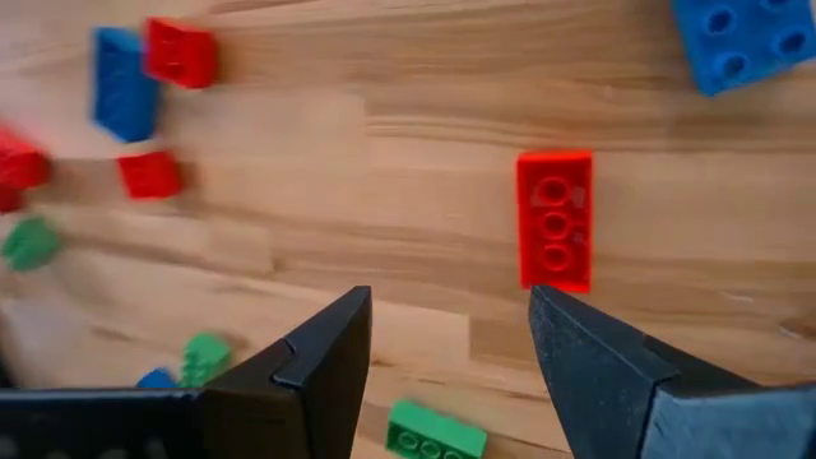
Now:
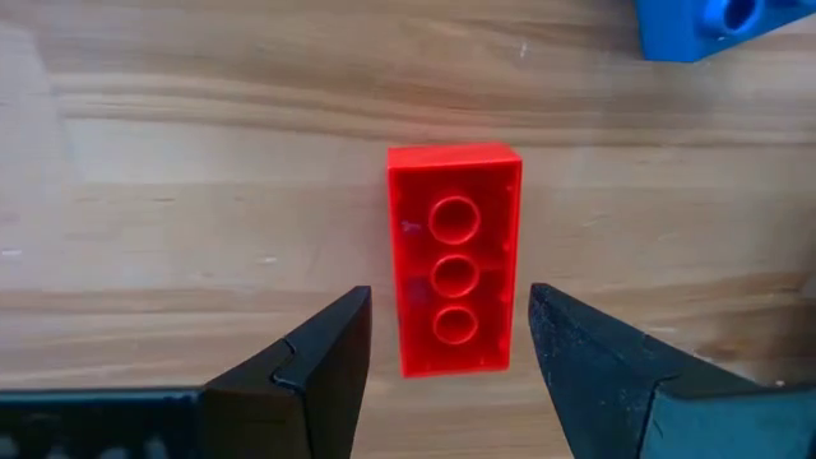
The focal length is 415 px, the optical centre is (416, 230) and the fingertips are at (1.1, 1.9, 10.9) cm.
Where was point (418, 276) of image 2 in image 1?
[531, 226]
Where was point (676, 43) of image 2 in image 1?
[705, 85]
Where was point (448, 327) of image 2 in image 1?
[550, 258]
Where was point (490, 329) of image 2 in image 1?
[577, 264]
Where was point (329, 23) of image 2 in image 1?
[501, 86]
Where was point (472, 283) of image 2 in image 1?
[565, 232]
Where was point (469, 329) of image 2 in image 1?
[564, 261]
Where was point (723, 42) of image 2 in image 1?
[725, 83]
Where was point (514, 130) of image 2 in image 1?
[608, 142]
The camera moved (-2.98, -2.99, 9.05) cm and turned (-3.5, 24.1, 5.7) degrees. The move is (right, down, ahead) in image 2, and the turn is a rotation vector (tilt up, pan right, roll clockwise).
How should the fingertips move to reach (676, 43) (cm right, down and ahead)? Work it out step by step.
Same point in image 1: (705, 85)
Lens distortion: small
With the camera's turn undone = (705, 85) rotated by (3.5, -24.1, -5.7) degrees = (485, 66)
Parallax in x = 485 - 676 = -191 px
Pixels from centre = 485 - 416 = 69 px
Depth = (focal length * move right - pixels from centre * move ahead) / parallax = (415 * (-2.98) - 69 * 9.05) / (-191) = (-1236.7 - 624.45) / (-191) = -1861.15 / (-191) = 9.7 cm
Right of the camera = (x - centre x) * depth / focal length = (676 - 416) * 9.7 / 415 = 6.1 cm
Down from the camera = (y - centre y) * depth / focal length = (43 - 230) * 9.7 / 415 = -4.4 cm
Offset = (right, down, depth) - fingertips = (6.1, -4.4, 9.7) - (1.1, 1.9, 10.9) = (5.0, -6.3, -1.2) cm
If I closed now, would that point be between the fingertips? no
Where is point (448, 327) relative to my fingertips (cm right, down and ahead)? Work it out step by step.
Same point in image 1: (550, 258)
Lens distortion: small
With the camera's turn undone = (550, 258) rotated by (3.5, -24.1, -5.7) degrees = (372, 227)
Parallax in y = 227 - 327 = -100 px
Pixels from centre = 227 - 230 = -3 px
Depth = (focal length * move down - pixels from centre * move ahead) / parallax = (415 * (-2.99) - (-3) * 9.05) / (-100) = (-1240.85 - (-27.15)) / (-100) = -1213.7 / (-100) = 12.1 cm
Right of the camera = (x - centre x) * depth / focal length = (448 - 416) * 12.1 / 415 = 0.9 cm
Down from the camera = (y - centre y) * depth / focal length = (327 - 230) * 12.1 / 415 = 2.8 cm
Offset = (right, down, depth) - fingertips = (0.9, 2.8, 12.1) - (1.1, 1.9, 10.9) = (-0.2, 0.9, 1.2) cm
If I closed now, would that point be between the fingertips? maybe
